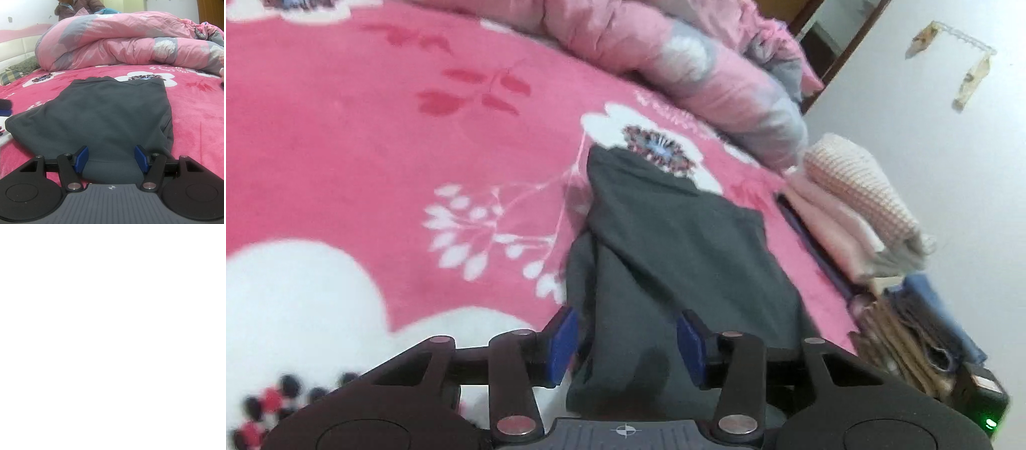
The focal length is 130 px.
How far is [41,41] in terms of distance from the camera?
67.2 cm

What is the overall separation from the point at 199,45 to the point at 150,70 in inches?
13.94

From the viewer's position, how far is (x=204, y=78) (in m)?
0.474

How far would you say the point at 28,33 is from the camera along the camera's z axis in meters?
0.983

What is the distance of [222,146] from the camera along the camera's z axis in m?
0.133

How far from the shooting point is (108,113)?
18.3 centimetres

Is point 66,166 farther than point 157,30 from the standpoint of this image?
No

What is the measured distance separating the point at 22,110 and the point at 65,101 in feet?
0.621

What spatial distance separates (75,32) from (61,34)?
96mm

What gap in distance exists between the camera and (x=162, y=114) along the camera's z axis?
0.182m

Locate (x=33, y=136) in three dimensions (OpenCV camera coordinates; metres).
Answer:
(-0.105, 0.032, 0.149)

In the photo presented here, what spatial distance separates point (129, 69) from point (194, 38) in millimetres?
554

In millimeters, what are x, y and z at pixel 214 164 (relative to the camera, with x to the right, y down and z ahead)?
(128, 62, 113)

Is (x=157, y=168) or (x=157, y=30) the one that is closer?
(x=157, y=168)

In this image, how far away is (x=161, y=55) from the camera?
24.03 inches

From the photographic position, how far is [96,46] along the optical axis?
2.305 feet

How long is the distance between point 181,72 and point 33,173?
25.63 inches

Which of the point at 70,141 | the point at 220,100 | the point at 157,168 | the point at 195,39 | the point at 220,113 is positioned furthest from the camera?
the point at 195,39

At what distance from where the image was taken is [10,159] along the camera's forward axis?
144mm

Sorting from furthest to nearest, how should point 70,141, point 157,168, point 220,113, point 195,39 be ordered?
point 195,39 → point 220,113 → point 70,141 → point 157,168

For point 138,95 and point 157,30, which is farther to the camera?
point 157,30

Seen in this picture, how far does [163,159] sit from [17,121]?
208mm

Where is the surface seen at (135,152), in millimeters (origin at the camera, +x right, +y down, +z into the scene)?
(23, 40, 122)
